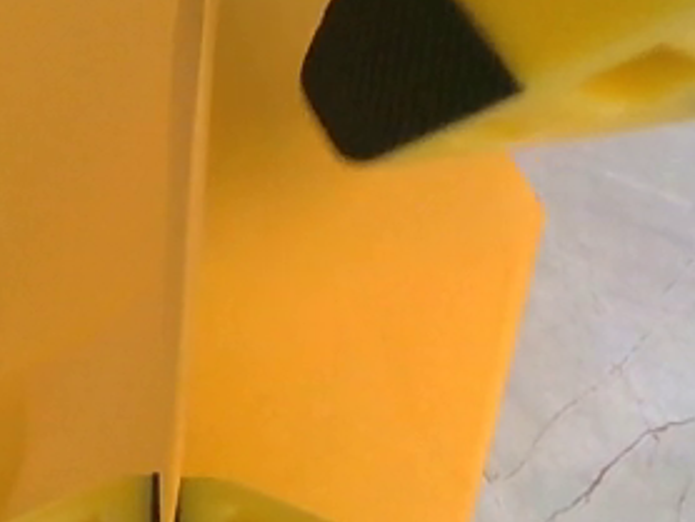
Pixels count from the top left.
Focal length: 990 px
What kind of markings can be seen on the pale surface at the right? It has thin, dark, branching lines that look like marble veins or cracks.
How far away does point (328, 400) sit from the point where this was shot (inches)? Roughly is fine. 5 inches
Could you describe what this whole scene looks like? Smooth orange panels fill most of the view, with one seen as a thin upright edge running down the left side. A blurry yellow part with a black pad reaches in from the top right, and more yellow parts show at the bottom. A pale grey surface with thin dark lines is visible on the right.
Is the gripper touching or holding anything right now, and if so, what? The edge of a thin orange sheet or panel.
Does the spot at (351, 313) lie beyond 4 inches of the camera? yes
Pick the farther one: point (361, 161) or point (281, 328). point (281, 328)
